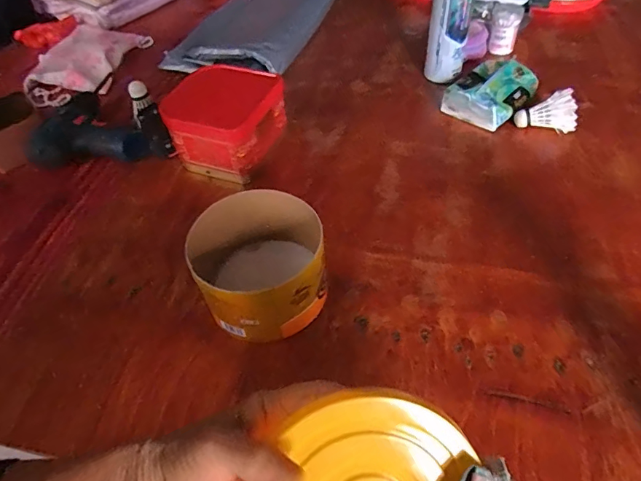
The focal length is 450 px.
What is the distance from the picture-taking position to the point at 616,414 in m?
0.412

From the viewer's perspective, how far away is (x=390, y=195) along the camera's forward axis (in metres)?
0.620

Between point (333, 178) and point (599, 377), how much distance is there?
0.405 meters

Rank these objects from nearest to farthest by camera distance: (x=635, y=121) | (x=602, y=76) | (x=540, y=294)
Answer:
(x=540, y=294) → (x=635, y=121) → (x=602, y=76)

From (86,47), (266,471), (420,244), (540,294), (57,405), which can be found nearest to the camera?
(266,471)

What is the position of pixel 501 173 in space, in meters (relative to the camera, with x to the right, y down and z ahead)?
(0.262, -0.096, 0.637)

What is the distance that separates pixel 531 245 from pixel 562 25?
69.0 centimetres

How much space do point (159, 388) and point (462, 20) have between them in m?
0.689

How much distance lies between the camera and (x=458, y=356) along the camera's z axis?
45.6 centimetres

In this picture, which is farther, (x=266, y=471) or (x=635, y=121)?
(x=635, y=121)

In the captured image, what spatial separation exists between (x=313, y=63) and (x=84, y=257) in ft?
1.804

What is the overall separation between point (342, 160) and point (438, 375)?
0.356 m

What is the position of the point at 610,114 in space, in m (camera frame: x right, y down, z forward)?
(0.464, -0.201, 0.703)

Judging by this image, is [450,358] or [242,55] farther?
[242,55]

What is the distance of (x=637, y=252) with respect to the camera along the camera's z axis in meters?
0.526

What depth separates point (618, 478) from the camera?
0.375 metres

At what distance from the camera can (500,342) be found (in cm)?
46.6

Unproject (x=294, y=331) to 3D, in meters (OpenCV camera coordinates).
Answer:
(-0.027, 0.097, 0.475)

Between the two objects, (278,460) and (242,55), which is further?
(242,55)

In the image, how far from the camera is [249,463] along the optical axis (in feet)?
0.765

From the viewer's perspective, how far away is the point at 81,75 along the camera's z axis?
2.729ft

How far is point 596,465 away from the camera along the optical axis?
15.09 inches

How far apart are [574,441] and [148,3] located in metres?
1.162
